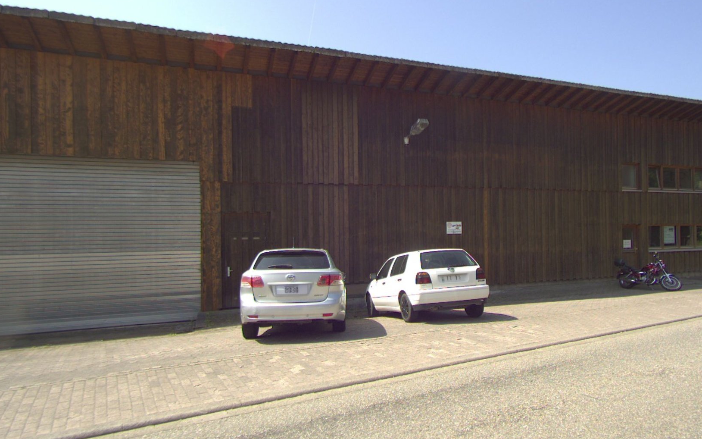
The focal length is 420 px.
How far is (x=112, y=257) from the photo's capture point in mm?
11337

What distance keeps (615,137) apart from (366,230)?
36.7ft

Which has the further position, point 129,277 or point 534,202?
point 534,202

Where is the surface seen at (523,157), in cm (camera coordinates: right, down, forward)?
(628, -217, 1531)

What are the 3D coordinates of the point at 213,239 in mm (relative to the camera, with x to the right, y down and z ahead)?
(-3808, 554, 11821)

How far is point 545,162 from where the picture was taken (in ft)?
51.6

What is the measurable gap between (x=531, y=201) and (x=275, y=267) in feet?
38.9

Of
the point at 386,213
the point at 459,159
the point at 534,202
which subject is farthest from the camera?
the point at 534,202

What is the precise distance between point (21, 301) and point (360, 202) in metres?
9.17

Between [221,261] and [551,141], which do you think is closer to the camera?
[221,261]

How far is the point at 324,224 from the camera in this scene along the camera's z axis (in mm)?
12859

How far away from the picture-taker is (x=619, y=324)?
25.0 ft

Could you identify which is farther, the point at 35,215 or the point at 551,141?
the point at 551,141

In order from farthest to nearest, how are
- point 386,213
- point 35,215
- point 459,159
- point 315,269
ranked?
point 459,159 > point 386,213 > point 35,215 > point 315,269

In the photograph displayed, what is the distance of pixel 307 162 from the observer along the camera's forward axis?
12724 mm

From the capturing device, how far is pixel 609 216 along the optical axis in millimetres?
16721

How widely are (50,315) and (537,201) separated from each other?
15546mm

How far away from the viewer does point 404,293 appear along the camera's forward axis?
8.15m

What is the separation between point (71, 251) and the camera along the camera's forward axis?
36.2 ft

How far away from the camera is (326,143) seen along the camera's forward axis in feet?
42.6

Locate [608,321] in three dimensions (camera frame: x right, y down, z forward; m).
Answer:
(4.83, 1.83, 7.81)

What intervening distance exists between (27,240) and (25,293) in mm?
1238

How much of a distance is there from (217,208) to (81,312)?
13.9 ft
